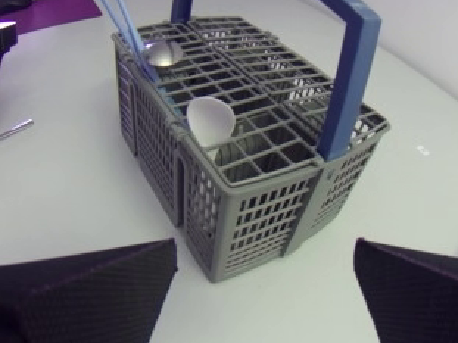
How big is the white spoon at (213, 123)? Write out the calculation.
True size ~ 2.9 cm
Endpoints: (197, 97), (225, 143)
Size in pixels = sqrt((225 - 197)**2 + (143 - 97)**2) = 54 px
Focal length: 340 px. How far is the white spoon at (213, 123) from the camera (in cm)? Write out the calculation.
Distance = focal length * true size / size in pixels = 340 * 2.9 / 54 = 18.3 cm
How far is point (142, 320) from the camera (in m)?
0.077
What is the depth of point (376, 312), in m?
0.088
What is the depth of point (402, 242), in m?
0.317
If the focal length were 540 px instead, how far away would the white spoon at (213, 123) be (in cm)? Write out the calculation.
Distance = focal length * true size / size in pixels = 540 * 2.9 / 54 = 29.0 cm
